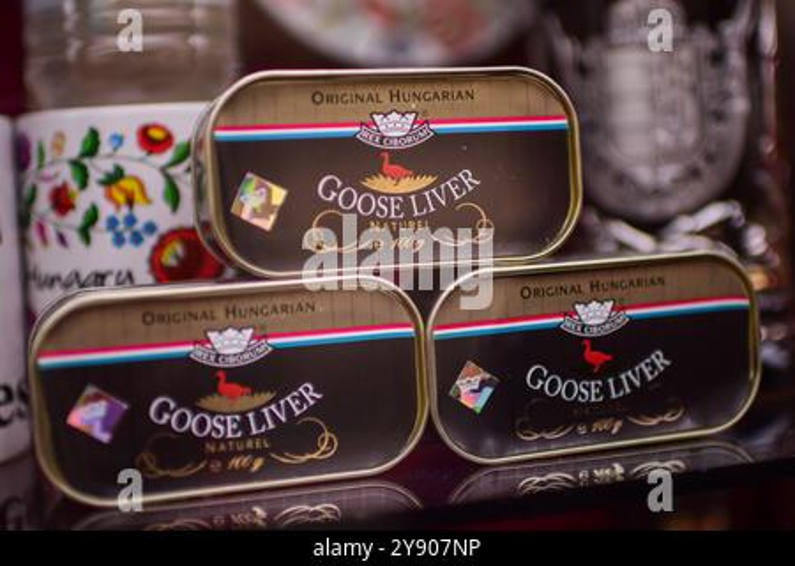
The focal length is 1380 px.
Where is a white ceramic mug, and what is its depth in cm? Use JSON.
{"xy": [108, 198], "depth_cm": 47.5}
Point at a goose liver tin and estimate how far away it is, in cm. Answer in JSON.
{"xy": [225, 388], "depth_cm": 43.2}
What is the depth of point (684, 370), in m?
0.468
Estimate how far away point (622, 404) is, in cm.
46.3
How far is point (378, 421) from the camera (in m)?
0.441
